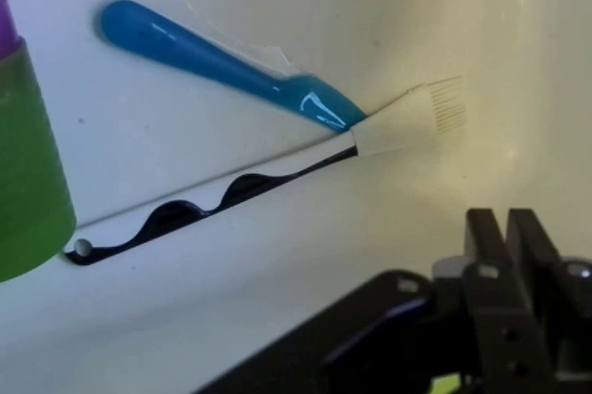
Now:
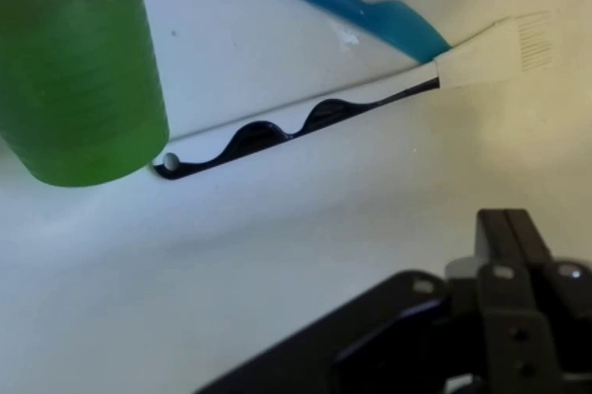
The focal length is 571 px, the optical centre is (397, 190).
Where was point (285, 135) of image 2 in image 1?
[203, 212]
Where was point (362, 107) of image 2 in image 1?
[280, 179]
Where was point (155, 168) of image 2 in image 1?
[66, 255]
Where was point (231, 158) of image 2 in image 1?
[147, 239]
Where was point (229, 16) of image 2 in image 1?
[138, 101]
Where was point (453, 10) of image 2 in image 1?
[366, 81]
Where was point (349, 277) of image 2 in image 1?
hidden
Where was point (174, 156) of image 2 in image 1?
[86, 242]
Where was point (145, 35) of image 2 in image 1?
[44, 132]
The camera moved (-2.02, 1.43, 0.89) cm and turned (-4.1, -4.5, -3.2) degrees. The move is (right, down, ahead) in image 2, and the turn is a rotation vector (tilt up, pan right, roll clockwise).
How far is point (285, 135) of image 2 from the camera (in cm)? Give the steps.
Same point in image 1: (203, 212)
Lens distortion: small
Corrected for the turn = (203, 212) rotated by (4.1, 4.5, 3.2) degrees = (252, 162)
Disparity in x = 252 - 285 = -33 px
Pixels from centre = 252 - 397 = -145 px
Depth = (focal length * move right - pixels from centre * move ahead) / disparity = (571 * (-2.02) - (-145) * 0.89) / (-33) = (-1153.42 - (-129.05)) / (-33) = -1024.37 / (-33) = 31.0 cm
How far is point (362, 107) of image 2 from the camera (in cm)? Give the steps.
Same point in image 1: (280, 179)
Lens distortion: small
Corrected for the turn = (280, 179) rotated by (4.1, 4.5, 3.2) degrees = (328, 133)
Disparity in x = 328 - 362 = -34 px
Pixels from centre = 328 - 397 = -69 px
Depth = (focal length * move right - pixels from centre * move ahead) / disparity = (571 * (-2.02) - (-69) * 0.89) / (-34) = (-1153.42 - (-61.41)) / (-34) = -1092.01 / (-34) = 32.1 cm
